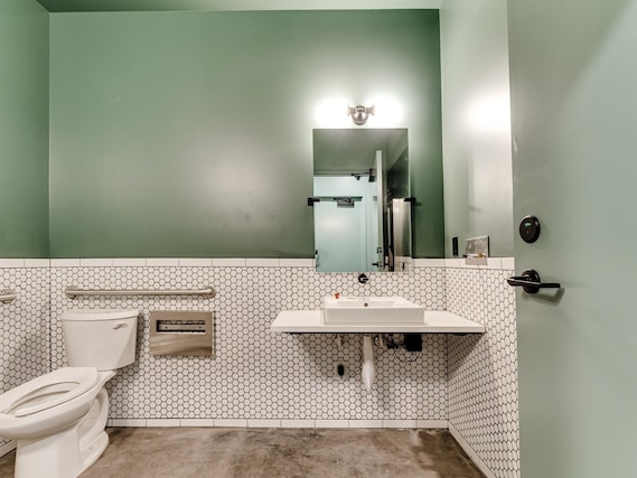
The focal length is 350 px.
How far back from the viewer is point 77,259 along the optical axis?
2359mm

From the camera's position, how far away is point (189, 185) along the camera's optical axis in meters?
2.38

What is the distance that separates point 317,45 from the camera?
2419 millimetres

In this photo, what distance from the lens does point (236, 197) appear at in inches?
93.9

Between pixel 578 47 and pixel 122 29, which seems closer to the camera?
pixel 578 47

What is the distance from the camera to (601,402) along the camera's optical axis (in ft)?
2.63

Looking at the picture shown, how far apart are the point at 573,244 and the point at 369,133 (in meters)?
1.70

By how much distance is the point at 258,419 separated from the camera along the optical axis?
233cm

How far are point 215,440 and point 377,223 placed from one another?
5.62 feet

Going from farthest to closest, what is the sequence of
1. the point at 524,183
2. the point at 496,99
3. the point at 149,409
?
the point at 149,409
the point at 496,99
the point at 524,183

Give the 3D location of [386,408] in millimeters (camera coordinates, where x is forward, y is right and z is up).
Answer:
(2355, 450, -1120)

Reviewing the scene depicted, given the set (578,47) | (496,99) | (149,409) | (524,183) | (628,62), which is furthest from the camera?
(149,409)

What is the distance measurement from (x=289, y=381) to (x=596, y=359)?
1.87m

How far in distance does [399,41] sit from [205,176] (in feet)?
5.29

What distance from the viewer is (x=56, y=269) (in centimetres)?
236

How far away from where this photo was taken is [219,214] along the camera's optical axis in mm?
2384

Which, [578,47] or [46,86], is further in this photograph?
[46,86]

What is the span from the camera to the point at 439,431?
2312 mm

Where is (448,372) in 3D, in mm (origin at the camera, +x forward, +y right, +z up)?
(2349, 850, -875)

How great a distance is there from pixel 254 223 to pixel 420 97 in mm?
1416

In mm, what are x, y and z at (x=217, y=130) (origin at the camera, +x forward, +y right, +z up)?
(2392, -692, 744)

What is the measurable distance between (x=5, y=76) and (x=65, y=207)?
827 mm

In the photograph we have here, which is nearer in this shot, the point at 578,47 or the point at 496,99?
the point at 578,47
